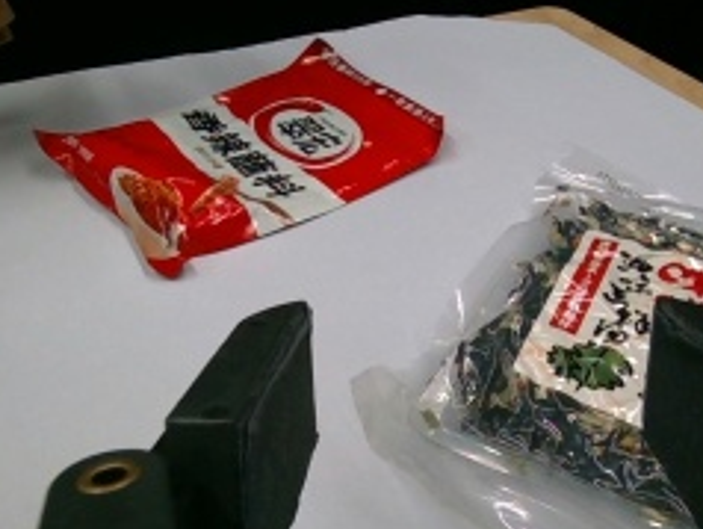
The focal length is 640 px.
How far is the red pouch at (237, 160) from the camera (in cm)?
41.4
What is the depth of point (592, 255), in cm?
33.1
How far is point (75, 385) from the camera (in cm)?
27.9
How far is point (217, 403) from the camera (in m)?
0.07
